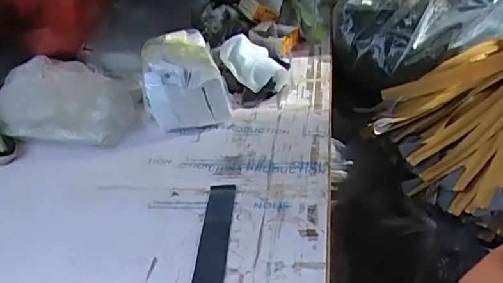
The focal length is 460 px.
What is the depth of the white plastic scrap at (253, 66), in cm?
90.3
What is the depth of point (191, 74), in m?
0.769
